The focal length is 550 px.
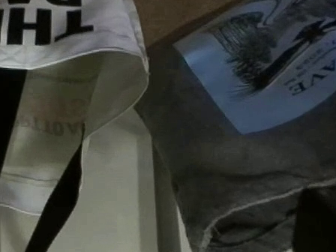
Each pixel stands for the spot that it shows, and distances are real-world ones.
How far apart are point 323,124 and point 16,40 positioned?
0.760 feet

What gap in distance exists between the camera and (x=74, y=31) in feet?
1.414

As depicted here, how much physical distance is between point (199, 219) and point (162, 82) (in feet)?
0.651

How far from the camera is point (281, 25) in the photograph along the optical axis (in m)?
0.537

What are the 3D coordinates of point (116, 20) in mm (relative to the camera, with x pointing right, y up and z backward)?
(-43, 86, -454)

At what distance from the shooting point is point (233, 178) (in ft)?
1.299

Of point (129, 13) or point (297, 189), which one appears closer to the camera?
point (297, 189)

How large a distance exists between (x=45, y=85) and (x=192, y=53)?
15.0 centimetres

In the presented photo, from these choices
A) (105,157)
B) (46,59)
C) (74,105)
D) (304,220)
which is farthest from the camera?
(105,157)

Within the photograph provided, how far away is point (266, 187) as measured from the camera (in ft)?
1.224

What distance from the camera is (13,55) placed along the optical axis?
407 mm

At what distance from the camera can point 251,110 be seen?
460 mm

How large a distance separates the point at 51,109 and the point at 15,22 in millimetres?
111

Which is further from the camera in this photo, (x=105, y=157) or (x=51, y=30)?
(x=105, y=157)

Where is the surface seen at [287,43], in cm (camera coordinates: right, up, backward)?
(9.8, 7.0, -51.0)

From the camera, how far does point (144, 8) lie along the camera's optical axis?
3.932 ft

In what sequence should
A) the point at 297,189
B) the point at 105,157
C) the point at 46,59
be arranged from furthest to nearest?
the point at 105,157 > the point at 46,59 > the point at 297,189

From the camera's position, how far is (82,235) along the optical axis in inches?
33.58

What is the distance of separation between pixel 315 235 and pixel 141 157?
881 millimetres

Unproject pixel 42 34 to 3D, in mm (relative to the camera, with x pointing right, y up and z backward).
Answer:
(-100, 73, -434)

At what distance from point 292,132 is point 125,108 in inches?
4.84

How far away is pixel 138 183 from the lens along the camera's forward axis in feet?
3.194

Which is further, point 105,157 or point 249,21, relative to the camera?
point 105,157
